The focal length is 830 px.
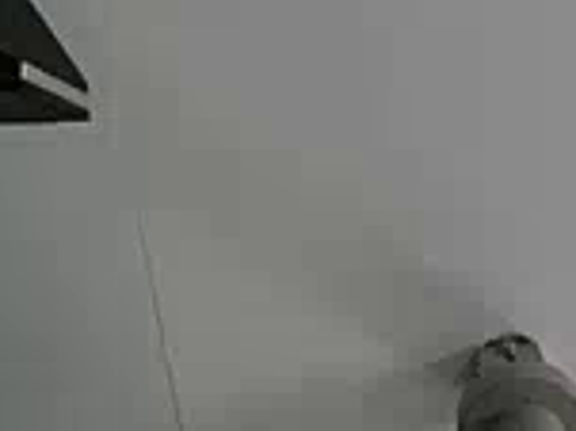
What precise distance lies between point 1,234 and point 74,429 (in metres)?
0.121

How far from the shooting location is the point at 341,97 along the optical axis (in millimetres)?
436

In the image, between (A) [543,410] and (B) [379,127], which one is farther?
(B) [379,127]

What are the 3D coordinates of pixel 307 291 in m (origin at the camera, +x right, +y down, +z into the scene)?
(0.012, 0.043, 0.464)

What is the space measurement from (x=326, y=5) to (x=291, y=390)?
0.701 feet

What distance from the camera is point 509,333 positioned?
1.490ft

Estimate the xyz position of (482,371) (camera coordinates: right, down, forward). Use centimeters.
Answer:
(10.4, 8.3, 42.5)

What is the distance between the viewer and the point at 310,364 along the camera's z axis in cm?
47.5

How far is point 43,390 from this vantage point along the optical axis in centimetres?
50.0

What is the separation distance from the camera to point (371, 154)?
17.35 inches

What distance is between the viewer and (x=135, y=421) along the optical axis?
49.8cm

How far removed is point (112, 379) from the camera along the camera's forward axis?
0.492m

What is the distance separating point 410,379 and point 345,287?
67mm

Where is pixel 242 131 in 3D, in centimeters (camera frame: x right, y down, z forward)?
(-2.1, -4.3, 44.7)

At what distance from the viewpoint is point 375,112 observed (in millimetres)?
435

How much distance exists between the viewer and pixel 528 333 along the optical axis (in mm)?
454

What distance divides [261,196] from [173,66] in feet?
0.256

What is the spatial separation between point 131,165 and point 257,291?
0.093 m

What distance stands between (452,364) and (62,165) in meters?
0.237
